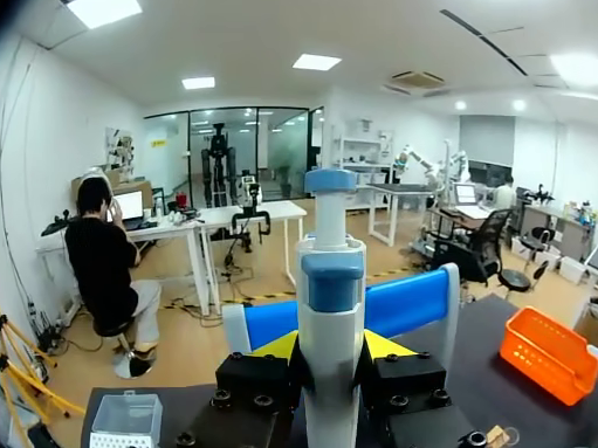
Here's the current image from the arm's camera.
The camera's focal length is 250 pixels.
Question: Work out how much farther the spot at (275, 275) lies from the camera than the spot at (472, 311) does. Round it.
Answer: ~1.9 meters

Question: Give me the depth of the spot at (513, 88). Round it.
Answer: ~2.2 meters

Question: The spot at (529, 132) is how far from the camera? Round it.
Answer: ~3.2 meters

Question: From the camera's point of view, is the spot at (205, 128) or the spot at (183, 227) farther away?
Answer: the spot at (205, 128)

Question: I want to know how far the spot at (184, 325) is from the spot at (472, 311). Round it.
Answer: ~1.8 meters

